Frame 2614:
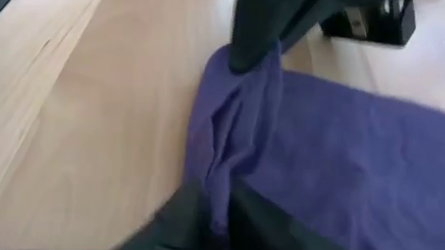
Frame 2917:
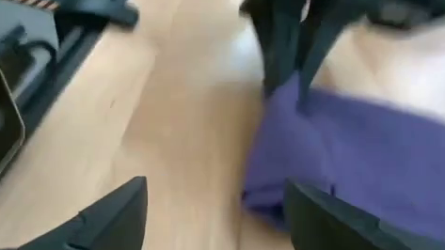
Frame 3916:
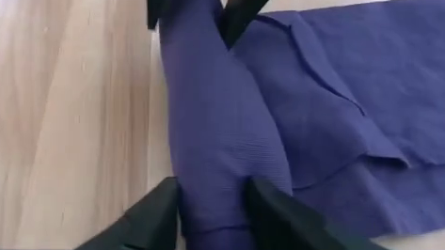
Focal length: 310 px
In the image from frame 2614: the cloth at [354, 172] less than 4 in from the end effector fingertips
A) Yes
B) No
A)
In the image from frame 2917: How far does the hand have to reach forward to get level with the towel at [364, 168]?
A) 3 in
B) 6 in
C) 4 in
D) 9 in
A)
